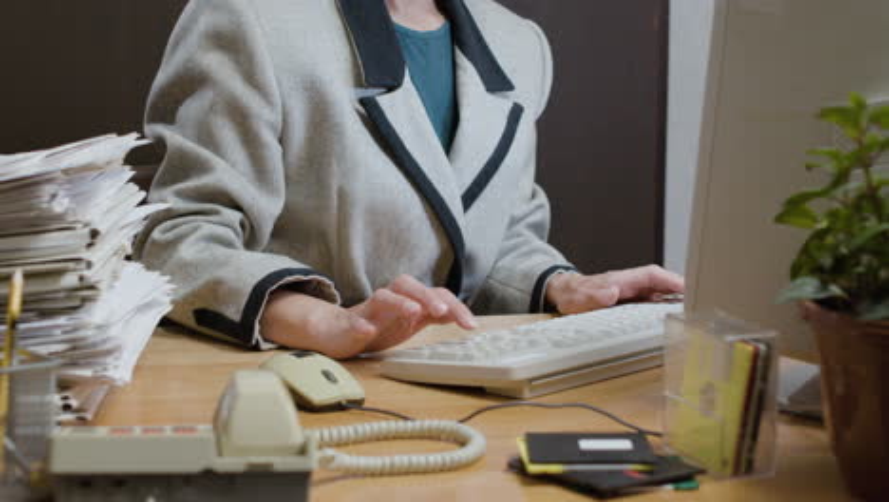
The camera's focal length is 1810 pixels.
Input: Now determine: the sleeve cuff @ (259, 305) or the plastic document holder @ (720, 394), which is farther from the camera?
Output: the sleeve cuff
Input: I need the length of the plastic document holder @ (720, 394). Use m.
Output: 0.12 m
Input: need width of the plastic document holder @ (720, 394)
Use m.
Output: 0.08 m
Input: Tell me the actual length of the sleeve cuff @ (259, 305). Use m.
Output: 0.13 m
